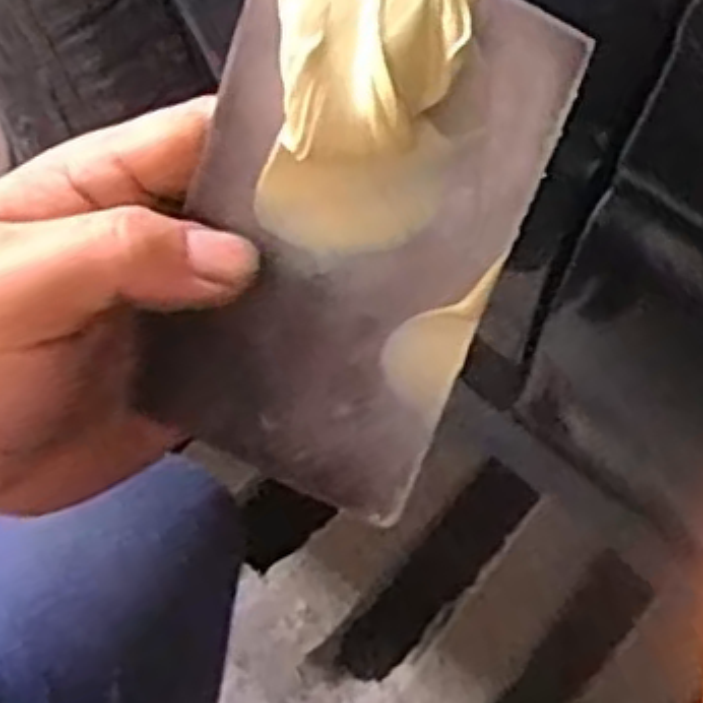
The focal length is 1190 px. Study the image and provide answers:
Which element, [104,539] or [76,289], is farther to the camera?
[104,539]

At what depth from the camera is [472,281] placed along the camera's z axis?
266 millimetres

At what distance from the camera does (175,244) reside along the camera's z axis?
26.3 centimetres

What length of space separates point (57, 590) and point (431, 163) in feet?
1.330

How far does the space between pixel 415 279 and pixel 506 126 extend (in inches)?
1.61

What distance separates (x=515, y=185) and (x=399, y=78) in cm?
3.8

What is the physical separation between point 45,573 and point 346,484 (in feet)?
1.142

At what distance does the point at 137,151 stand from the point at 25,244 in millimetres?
34

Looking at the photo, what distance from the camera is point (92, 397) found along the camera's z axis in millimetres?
285

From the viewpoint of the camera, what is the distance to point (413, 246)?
26.7 cm

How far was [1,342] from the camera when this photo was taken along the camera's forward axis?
257 mm

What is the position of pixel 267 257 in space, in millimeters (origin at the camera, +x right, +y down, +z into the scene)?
(-20, -22, 276)

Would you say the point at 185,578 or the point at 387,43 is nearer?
the point at 387,43

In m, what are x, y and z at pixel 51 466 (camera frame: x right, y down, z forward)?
(-0.074, 0.028, 0.299)

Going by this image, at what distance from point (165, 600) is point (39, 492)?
335 mm

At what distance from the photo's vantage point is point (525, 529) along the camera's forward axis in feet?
3.323

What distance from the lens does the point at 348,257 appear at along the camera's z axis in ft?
0.892

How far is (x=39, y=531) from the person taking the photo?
0.610 metres

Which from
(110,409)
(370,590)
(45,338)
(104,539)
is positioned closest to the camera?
(45,338)

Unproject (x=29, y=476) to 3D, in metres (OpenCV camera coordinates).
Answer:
(-0.080, 0.030, 0.299)

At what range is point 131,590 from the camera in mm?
613

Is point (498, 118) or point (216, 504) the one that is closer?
point (498, 118)

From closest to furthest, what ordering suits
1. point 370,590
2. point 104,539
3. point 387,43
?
point 387,43, point 104,539, point 370,590
